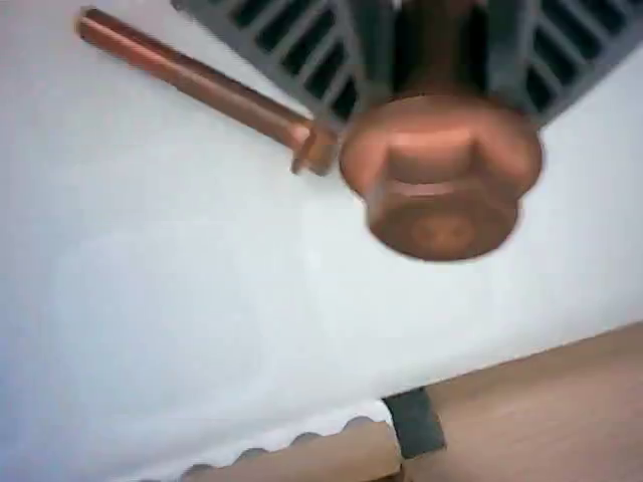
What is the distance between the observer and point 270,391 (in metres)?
0.30

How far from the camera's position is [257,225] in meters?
0.31

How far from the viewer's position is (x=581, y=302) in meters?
0.26

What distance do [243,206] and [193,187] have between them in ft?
0.13

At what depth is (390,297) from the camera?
285 mm

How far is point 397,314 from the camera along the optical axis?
0.28m

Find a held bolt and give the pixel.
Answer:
(442, 182)

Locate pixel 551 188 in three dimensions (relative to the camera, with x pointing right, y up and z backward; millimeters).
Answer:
(135, 31, -268)

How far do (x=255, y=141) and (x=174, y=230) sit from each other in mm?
85

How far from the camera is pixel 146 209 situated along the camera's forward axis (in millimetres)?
325

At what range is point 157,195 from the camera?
324 millimetres

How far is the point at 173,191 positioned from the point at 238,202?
5.0 cm

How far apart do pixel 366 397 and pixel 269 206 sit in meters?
0.14

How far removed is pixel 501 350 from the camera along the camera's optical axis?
0.876 feet

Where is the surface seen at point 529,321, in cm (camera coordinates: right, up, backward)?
(12.1, -4.7, -26.5)
